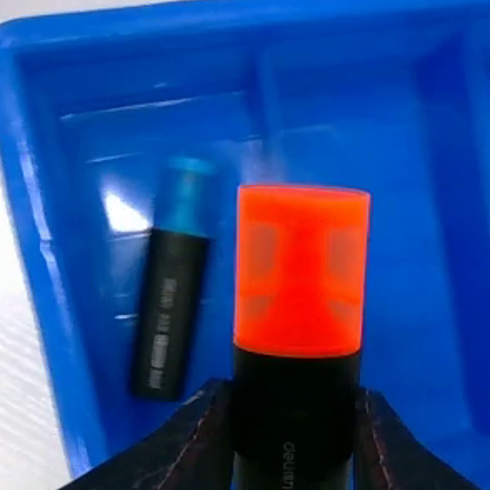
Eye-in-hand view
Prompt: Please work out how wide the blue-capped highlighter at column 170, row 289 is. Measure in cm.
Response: My estimate is 2.6 cm.

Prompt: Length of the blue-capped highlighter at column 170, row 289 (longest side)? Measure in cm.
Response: Estimated 10.3 cm.

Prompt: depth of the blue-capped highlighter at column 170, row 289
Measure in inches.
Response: Its depth is about 10.8 in.

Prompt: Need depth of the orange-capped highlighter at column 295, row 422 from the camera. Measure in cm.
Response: Roughly 13.1 cm from the viewpoint.

